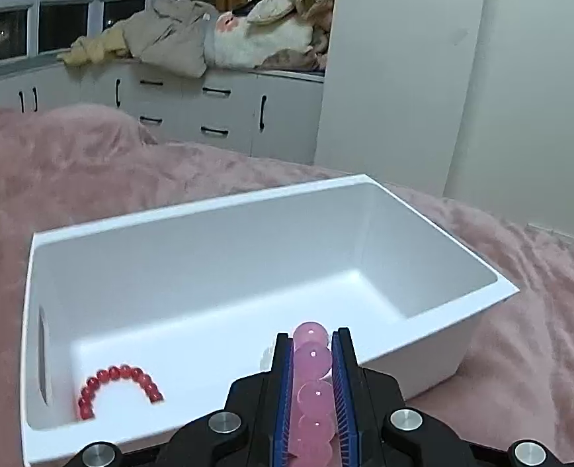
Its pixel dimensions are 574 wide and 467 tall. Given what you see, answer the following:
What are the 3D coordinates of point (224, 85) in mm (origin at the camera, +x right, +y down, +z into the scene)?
(-247, -576, 1508)

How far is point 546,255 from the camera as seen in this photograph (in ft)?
1.459

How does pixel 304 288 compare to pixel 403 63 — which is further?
pixel 403 63

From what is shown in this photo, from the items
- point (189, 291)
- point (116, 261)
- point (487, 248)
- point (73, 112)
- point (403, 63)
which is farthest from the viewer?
point (403, 63)

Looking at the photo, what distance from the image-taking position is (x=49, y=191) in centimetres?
46.5

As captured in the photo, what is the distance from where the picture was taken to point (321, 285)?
1.253 feet

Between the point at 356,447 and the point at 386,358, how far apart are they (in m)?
0.136

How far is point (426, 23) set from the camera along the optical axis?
2.843 feet

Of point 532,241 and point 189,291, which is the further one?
point 532,241

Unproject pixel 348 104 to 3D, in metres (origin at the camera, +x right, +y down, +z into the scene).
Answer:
(0.161, -0.343, 1.042)

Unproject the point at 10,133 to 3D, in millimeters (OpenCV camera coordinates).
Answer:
(-453, -164, 539)

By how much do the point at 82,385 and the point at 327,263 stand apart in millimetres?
241

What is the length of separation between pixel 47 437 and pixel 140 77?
1.791m

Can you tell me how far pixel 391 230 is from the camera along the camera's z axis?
0.342 metres

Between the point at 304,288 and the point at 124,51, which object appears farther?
the point at 124,51

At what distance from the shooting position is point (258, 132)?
154.0 cm

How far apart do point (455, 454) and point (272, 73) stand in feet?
4.873

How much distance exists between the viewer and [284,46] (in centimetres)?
133.5

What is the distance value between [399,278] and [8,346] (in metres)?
0.336

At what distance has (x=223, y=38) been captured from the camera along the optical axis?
139.8 centimetres

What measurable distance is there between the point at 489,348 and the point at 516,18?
3.042ft

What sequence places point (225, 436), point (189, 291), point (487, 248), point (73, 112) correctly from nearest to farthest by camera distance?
point (225, 436) → point (189, 291) → point (487, 248) → point (73, 112)

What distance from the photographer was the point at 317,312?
352mm
